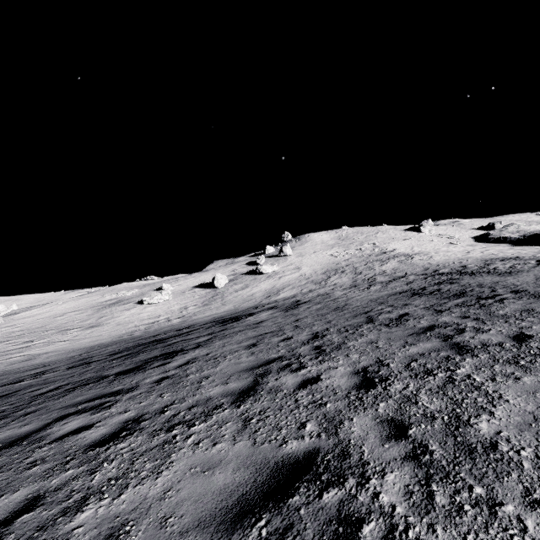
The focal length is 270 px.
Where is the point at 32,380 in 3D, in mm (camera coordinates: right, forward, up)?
(-9223, 10484, -4308)

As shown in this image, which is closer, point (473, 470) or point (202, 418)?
point (473, 470)

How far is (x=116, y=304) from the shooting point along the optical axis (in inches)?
1566

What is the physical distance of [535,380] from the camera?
3.53 m

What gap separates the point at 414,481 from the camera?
2289mm

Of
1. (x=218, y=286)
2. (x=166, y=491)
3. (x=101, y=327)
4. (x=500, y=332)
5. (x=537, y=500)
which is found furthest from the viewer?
(x=218, y=286)

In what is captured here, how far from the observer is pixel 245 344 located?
9445 millimetres

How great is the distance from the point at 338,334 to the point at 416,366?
3586mm

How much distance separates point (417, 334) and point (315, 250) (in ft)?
166

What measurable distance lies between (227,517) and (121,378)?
7072 millimetres

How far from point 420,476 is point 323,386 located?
7.61 ft

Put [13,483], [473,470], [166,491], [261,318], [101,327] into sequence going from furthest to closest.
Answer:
[101,327] → [261,318] → [13,483] → [166,491] → [473,470]

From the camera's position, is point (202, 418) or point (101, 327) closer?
point (202, 418)

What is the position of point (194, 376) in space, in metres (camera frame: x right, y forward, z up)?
(-1.87, 6.68, -2.64)

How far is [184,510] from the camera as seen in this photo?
244cm

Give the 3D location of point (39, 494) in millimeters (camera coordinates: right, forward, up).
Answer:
(-2617, 3062, -2550)

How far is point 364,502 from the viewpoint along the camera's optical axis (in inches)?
85.7

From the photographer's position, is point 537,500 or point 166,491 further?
point 166,491

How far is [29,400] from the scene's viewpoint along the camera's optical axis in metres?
7.50

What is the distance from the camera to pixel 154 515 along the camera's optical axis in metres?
2.45

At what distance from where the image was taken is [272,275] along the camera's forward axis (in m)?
41.8

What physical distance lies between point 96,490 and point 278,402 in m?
2.45

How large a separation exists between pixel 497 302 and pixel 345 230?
234ft
